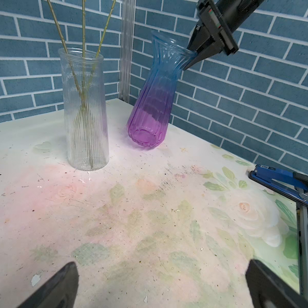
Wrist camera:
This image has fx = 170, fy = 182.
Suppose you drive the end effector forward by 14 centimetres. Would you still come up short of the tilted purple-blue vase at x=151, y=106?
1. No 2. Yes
2
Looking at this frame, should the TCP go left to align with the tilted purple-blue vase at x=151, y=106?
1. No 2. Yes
2
